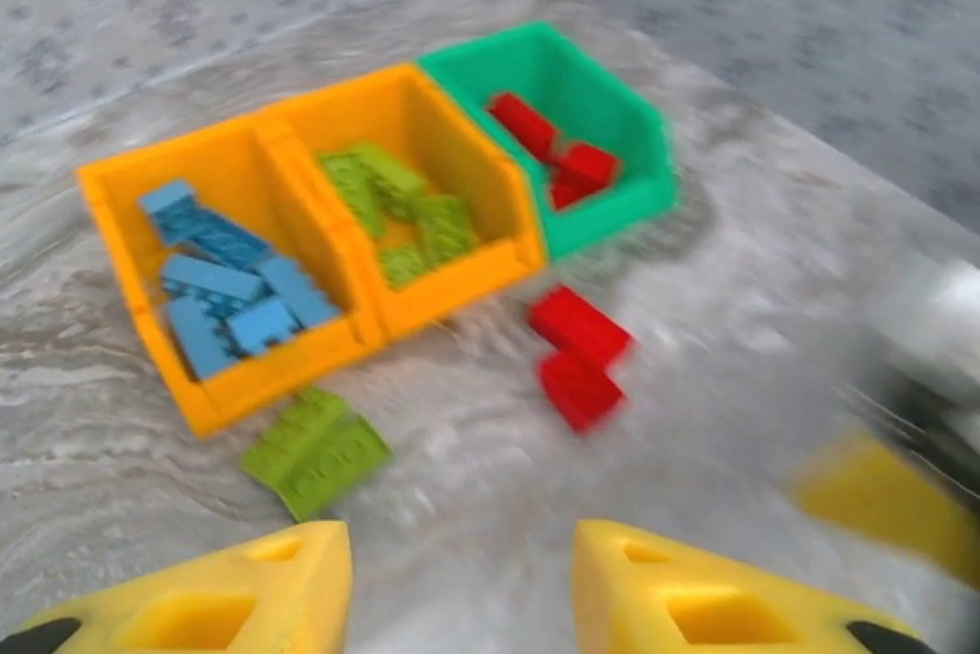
Input: Is the orange container at 227,160 further left than the gripper is?
(1) Yes
(2) No
Output: (1) Yes
Input: Is the lime green brick at 350,177 further left than the gripper is?
(1) No
(2) Yes
Output: (2) Yes
Input: Is the light blue studded plastic brick at 264,325 further left than the gripper is?
(1) Yes
(2) No
Output: (1) Yes
Input: Along the viewing direction, how far away is the light blue studded plastic brick at 264,325?
(1) 203 mm
(2) 364 mm
Output: (2) 364 mm
Input: How far forward until the jaws are level with the orange container at 227,160?
(1) 815 mm
(2) 372 mm
Output: (2) 372 mm
Input: Distance of the lime green brick at 350,177 from the lens?
(1) 982 mm
(2) 2045 mm
(3) 471 mm
(4) 4258 mm
Output: (3) 471 mm
